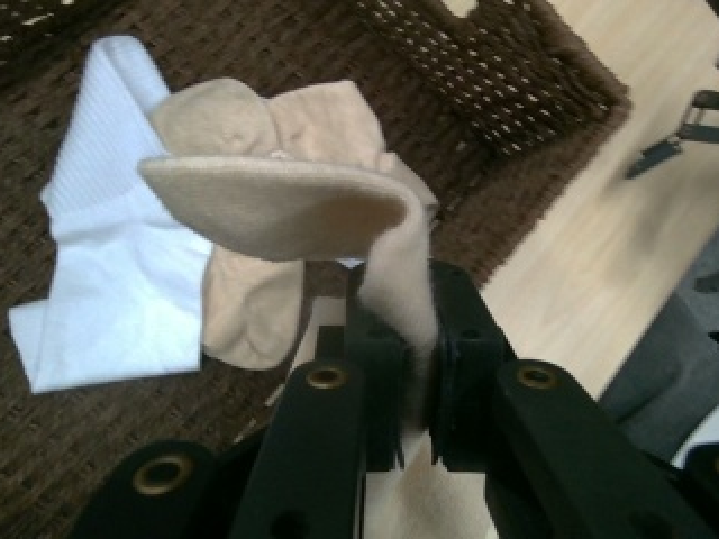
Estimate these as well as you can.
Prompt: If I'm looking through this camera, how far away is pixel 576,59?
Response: Around 24.1 centimeters

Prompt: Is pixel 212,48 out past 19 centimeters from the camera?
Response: Yes

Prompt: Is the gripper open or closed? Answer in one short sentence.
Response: The gripper is closed on a piece of beige fabric.

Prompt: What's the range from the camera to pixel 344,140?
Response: Around 29.0 centimeters

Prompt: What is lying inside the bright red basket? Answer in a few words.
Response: The basket is brown; it holds socks.

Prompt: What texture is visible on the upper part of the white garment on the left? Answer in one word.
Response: Ribbed

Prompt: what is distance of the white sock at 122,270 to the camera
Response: Around 26.7 centimeters

